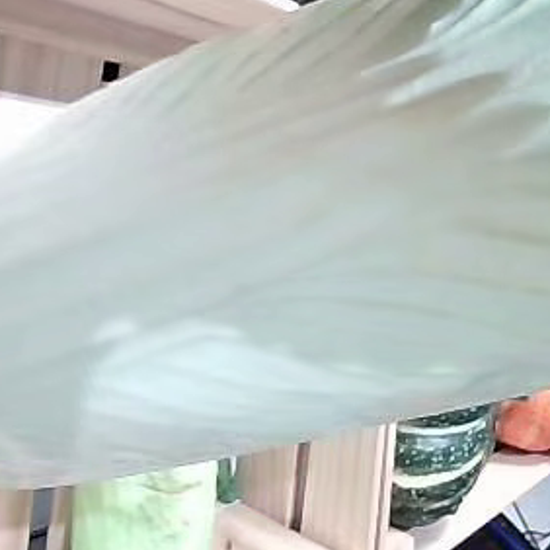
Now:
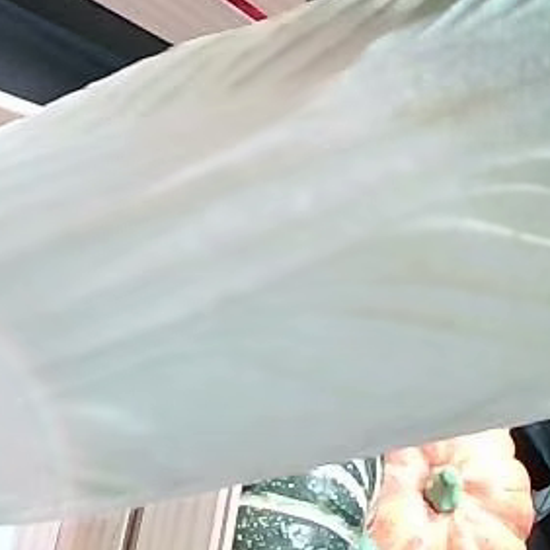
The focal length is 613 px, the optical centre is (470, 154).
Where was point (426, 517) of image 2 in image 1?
out of view
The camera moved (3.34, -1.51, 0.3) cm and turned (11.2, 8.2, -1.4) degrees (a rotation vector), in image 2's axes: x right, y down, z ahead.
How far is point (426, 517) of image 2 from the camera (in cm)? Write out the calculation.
Match in image 1: out of view, so can't triangulate
Depth ≈ 61.3 cm
